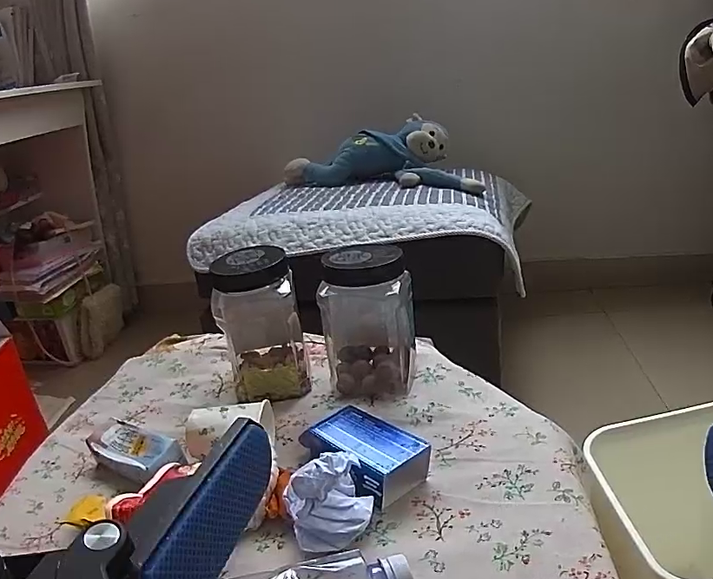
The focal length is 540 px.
Q: Measure how far pixel (405, 340) and the bin at pixel (662, 497) are from each other.
A: 0.343 m
Q: Distance of pixel (406, 303) relative to pixel (329, 37)?
A: 0.998 m
Q: So which is further, pixel (473, 564) or the bin at pixel (662, 497)?
A: the bin at pixel (662, 497)
